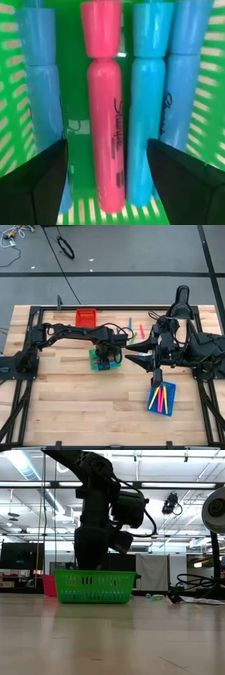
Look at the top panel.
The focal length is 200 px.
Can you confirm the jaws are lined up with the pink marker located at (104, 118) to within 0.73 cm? no
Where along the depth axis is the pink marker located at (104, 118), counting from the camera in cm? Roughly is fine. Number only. 10
